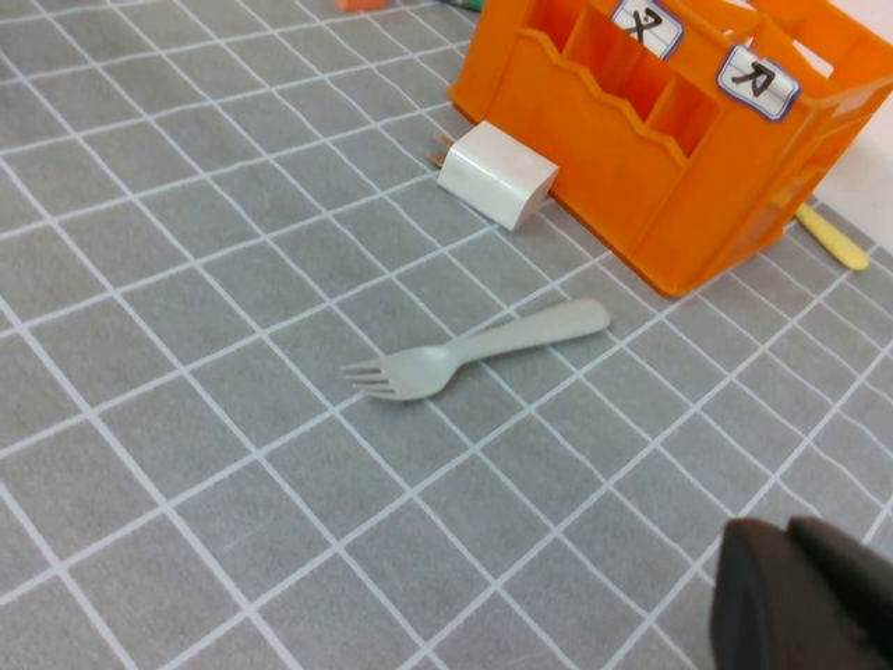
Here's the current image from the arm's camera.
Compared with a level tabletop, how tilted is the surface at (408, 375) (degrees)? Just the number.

9

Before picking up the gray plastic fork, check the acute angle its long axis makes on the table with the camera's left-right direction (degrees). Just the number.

32

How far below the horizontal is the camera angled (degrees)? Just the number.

44

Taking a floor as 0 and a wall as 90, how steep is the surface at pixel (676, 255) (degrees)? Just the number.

80

